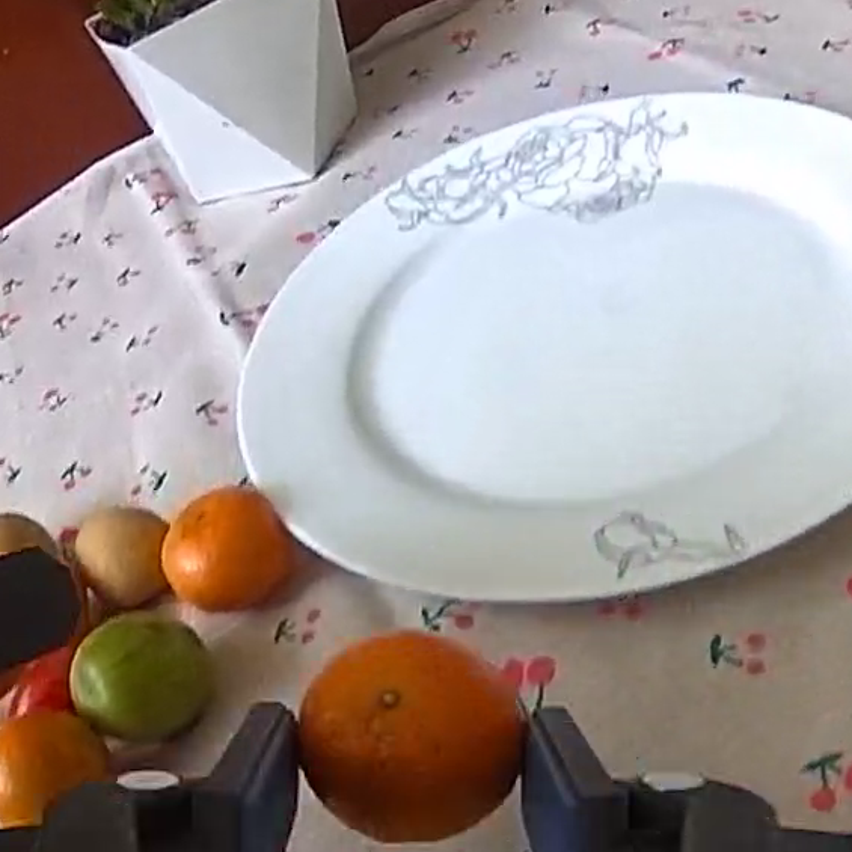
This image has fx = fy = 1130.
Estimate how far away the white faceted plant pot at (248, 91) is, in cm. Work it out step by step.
Physical size ~ 8.2 cm
Edge pixels: (146, 123), (343, 41)
Size in the image = sqrt((343 - 146)**2 + (123 - 41)**2) = 213 px
Depth = focal length * physical size / size in the image = 1130 * 8.2 / 213 = 43.5 cm
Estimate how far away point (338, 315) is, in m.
0.331
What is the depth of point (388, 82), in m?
0.475
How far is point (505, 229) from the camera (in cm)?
34.2
